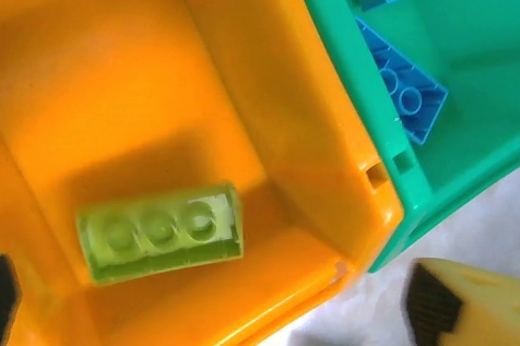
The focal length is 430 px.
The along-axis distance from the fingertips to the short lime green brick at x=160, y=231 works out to 0.055 m.
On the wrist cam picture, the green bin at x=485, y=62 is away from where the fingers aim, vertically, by 0.004 m up.
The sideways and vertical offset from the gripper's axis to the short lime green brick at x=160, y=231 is 0.018 m left and 0.034 m down.
